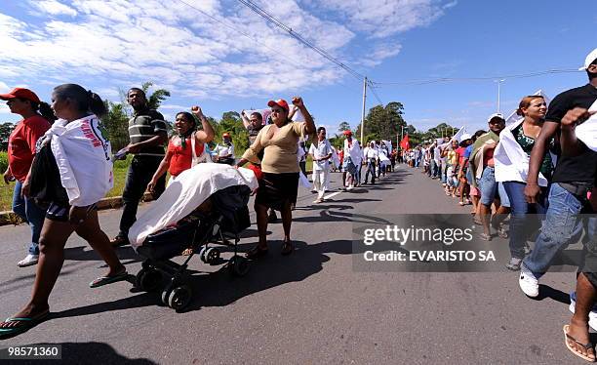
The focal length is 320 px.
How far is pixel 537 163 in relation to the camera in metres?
2.37

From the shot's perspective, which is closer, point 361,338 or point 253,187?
point 361,338

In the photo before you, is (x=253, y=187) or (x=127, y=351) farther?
(x=253, y=187)

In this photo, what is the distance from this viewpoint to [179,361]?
6.33ft

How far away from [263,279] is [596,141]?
2736 millimetres

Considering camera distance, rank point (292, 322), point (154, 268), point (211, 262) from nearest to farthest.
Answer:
1. point (292, 322)
2. point (154, 268)
3. point (211, 262)

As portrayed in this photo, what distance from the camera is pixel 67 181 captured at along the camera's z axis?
2262 millimetres

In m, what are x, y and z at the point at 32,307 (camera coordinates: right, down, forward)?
(-1.93, 0.91, 2.32)

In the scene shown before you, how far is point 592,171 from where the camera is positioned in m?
2.09

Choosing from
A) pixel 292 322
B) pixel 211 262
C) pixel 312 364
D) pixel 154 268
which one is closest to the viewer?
pixel 312 364

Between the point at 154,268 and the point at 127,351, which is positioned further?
the point at 154,268

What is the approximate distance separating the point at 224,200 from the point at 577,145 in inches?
104

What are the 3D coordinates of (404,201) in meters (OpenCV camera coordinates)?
(2.67, 0.48, 8.05)

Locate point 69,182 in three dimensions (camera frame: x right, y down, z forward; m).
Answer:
(-1.63, 0.00, 2.27)

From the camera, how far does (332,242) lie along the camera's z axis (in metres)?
4.42

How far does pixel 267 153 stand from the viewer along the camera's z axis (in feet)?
12.5

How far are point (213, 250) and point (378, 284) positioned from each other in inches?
71.2

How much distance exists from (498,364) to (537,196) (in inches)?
49.3

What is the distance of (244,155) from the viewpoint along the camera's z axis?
4.21 meters

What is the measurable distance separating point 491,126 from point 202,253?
4.40 meters

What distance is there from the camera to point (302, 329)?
2262 millimetres

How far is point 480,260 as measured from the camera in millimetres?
3711

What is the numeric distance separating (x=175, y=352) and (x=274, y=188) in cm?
207
